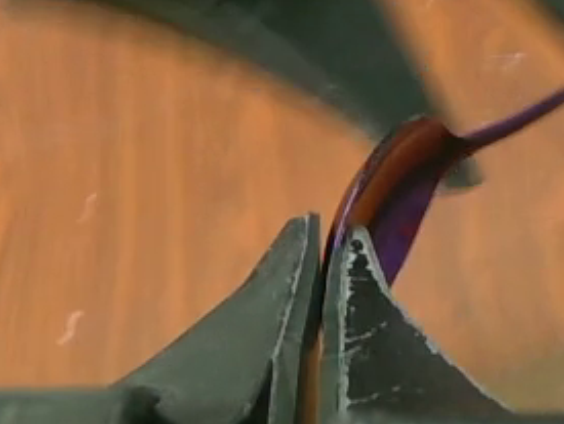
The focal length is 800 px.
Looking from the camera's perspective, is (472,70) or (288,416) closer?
(288,416)

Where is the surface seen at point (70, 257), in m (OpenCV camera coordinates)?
(-0.133, 0.027, 0.533)

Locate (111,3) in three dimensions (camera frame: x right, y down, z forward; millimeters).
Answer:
(-40, -49, 187)

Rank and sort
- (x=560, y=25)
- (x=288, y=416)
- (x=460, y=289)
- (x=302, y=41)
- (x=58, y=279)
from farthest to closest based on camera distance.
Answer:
1. (x=58, y=279)
2. (x=460, y=289)
3. (x=302, y=41)
4. (x=560, y=25)
5. (x=288, y=416)

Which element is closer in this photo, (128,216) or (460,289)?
(460,289)

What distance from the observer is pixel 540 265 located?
45.0 centimetres

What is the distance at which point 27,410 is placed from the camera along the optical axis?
36mm

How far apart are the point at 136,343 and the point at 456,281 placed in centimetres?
18.9

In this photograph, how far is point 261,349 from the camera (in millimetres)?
91

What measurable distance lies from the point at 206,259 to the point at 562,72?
264 millimetres

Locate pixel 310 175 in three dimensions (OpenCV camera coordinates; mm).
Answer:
(19, -24, 521)

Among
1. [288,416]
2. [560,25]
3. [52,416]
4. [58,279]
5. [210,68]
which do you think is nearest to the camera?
[52,416]

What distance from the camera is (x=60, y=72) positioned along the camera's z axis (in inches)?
24.71

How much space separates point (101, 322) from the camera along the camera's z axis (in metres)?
0.502

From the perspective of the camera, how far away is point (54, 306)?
1.693 ft

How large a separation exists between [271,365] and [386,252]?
7.4 centimetres

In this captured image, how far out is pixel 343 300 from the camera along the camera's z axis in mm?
105

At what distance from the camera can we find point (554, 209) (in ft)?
1.528

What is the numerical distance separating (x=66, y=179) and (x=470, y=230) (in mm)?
278

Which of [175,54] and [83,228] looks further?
[175,54]

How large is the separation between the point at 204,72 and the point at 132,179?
0.321 feet

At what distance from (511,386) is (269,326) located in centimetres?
35.4

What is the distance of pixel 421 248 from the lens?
1.557 feet
